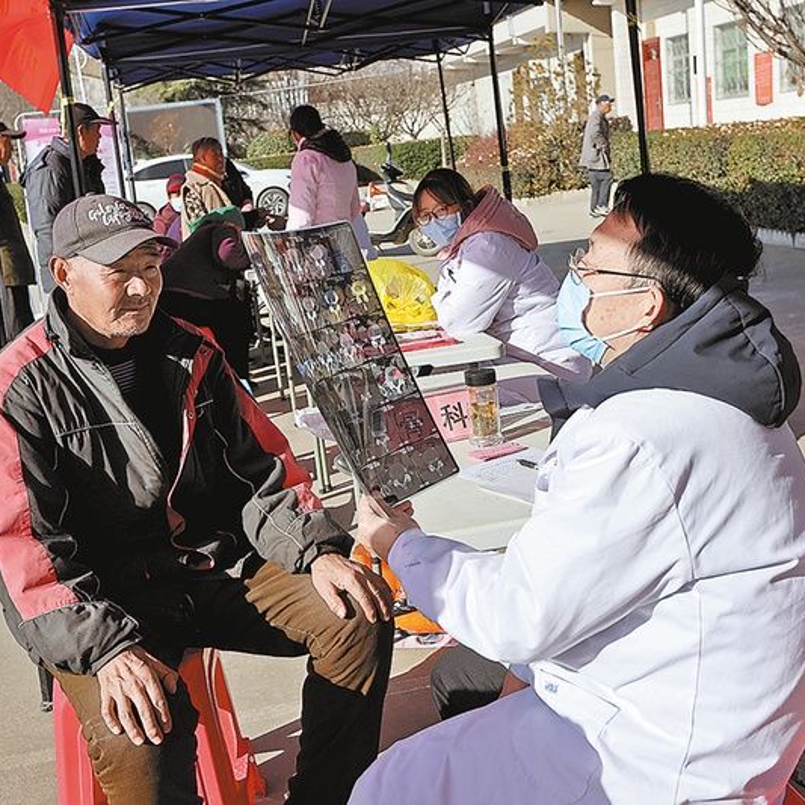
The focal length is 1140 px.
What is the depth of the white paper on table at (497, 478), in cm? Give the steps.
Opposite edges: (461, 475), (537, 475)
Physical size ≈ 19.9 cm
Size in pixels = 537 - 461 = 76 px
Depth = focal length * physical size / size in pixels = 1140 * 19.9 / 76 = 298.5 cm
